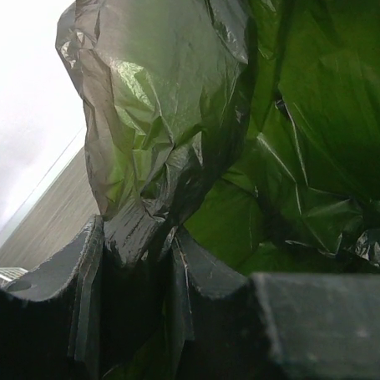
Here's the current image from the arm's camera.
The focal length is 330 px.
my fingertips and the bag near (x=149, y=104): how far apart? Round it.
6 cm
